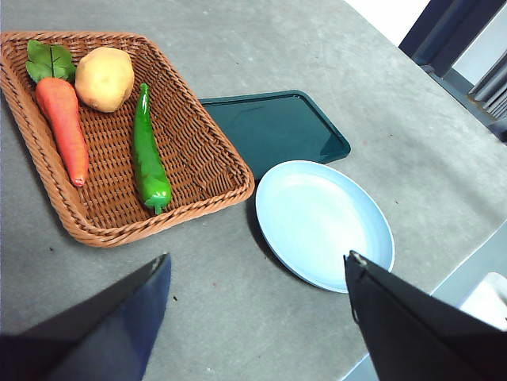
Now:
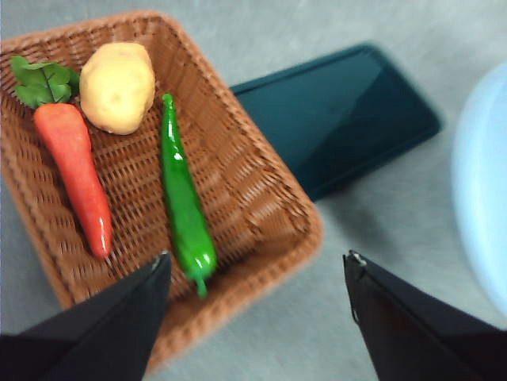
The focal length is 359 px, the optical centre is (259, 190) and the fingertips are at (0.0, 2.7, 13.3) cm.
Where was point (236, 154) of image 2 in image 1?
[192, 134]
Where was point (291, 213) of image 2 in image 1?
[231, 172]
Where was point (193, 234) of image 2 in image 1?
[155, 175]
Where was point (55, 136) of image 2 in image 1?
[52, 99]
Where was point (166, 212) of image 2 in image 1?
[133, 169]
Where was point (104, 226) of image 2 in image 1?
[82, 164]
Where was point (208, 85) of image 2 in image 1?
[176, 85]
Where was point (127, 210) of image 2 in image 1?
[101, 164]
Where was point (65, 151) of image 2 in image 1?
[59, 109]
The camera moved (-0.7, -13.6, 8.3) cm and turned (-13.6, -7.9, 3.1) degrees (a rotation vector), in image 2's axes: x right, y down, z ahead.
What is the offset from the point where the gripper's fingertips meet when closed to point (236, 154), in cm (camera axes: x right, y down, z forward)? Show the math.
Same point in image 1: (192, 134)
Lens distortion: small
Without the rotation = (192, 134) rotated by (13.6, 7.9, -3.1) degrees = (234, 46)
Disparity in y = 46 - 154 = -108 px
Pixels from centre = 46 - 190 = -144 px
Depth = (focal length * move down - pixels from centre * move ahead) / disparity = (359 * (-13.6) - (-144) * 8.3) / (-108) = (-4882.4 - (-1195.2)) / (-108) = -3687.2 / (-108) = 34.1 cm
Right of the camera = (x - centre x) * depth / focal length = (236 - 259) * 34.1 / 359 = -2.2 cm
Down from the camera = (y - centre y) * depth / focal length = (154 - 190) * 34.1 / 359 = -3.4 cm
Offset = (right, down, depth) - fingertips = (-2.2, -3.4, 34.1) - (0.0, 2.7, 13.3) = (-2.2, -6.1, 20.8) cm
Is that point where the fingertips would close? no
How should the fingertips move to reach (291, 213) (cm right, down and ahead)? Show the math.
Same point in image 1: (231, 172)
Lens distortion: small
Without the rotation = (231, 172) rotated by (13.6, 7.9, -3.1) degrees = (277, 84)
Disparity in y = 84 - 213 = -129 px
Pixels from centre = 84 - 190 = -106 px
Depth = (focal length * move down - pixels from centre * move ahead) / disparity = (359 * (-13.6) - (-106) * 8.3) / (-129) = (-4882.4 - (-879.8)) / (-129) = -4002.6 / (-129) = 31.0 cm
Right of the camera = (x - centre x) * depth / focal length = (291 - 259) * 31.0 / 359 = 2.8 cm
Down from the camera = (y - centre y) * depth / focal length = (213 - 190) * 31.0 / 359 = 2.0 cm
Offset = (right, down, depth) - fingertips = (2.8, 2.0, 31.0) - (0.0, 2.7, 13.3) = (2.8, -0.7, 17.7) cm
Is that point where the fingertips would close? no
